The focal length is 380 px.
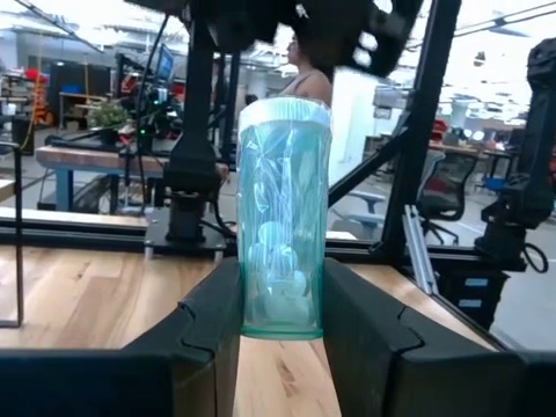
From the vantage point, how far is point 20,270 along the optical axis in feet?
1.111

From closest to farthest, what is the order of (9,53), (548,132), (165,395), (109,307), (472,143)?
1. (165,395)
2. (109,307)
3. (548,132)
4. (9,53)
5. (472,143)

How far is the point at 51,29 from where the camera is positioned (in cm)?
377.5

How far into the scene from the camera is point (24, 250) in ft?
1.706

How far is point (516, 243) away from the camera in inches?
29.02

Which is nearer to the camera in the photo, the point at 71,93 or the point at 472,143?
the point at 71,93

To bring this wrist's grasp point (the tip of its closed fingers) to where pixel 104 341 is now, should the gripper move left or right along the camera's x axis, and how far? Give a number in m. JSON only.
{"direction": "left", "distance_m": 0.172}

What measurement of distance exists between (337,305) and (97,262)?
517 millimetres

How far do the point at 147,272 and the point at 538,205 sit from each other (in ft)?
2.275

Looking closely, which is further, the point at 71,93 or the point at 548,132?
the point at 71,93

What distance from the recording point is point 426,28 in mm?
590

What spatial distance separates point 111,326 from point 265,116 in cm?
35.6

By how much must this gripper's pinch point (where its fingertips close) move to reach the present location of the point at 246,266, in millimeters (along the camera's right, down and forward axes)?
(-11, -4, -9)

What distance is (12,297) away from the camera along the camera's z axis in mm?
399

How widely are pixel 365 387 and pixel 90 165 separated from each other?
1.628 metres

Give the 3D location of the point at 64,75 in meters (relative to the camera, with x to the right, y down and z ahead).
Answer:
(-2.325, -1.443, 3.908)

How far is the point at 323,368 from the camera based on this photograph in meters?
0.369

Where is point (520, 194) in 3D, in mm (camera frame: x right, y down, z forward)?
(439, -26, 710)

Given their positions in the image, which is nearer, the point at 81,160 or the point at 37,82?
the point at 81,160

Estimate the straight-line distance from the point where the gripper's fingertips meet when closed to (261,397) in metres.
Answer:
0.251

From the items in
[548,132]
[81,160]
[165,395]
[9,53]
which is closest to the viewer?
[165,395]

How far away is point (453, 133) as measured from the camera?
4.391m

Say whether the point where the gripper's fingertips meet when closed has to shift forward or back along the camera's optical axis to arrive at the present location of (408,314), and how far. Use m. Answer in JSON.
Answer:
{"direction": "back", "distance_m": 0.036}

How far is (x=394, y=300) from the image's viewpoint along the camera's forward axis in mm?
80

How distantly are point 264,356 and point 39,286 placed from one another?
284 millimetres

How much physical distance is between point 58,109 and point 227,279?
15.486 ft

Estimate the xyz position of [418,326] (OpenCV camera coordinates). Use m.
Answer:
(0.025, 0.021, 0.069)
